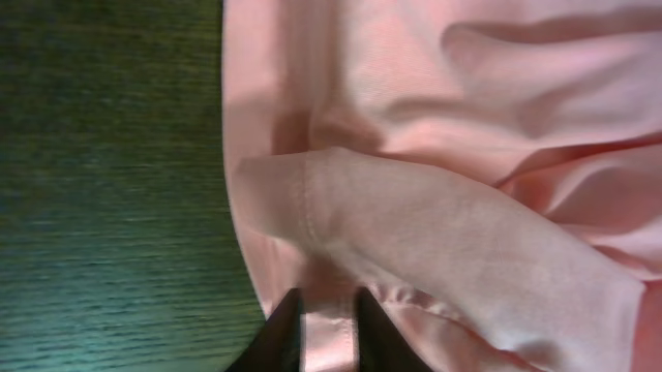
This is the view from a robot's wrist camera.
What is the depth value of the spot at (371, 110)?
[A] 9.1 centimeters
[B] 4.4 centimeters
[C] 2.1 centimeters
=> A
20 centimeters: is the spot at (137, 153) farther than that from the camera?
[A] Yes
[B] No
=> B
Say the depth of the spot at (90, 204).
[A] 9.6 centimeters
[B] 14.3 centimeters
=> A
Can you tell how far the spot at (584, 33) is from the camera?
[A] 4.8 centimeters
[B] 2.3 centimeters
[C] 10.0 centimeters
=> C
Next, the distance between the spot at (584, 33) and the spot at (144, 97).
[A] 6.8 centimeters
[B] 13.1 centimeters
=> B
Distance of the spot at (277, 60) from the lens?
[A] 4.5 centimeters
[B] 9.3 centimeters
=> B
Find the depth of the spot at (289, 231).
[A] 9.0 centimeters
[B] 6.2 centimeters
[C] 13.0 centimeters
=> A
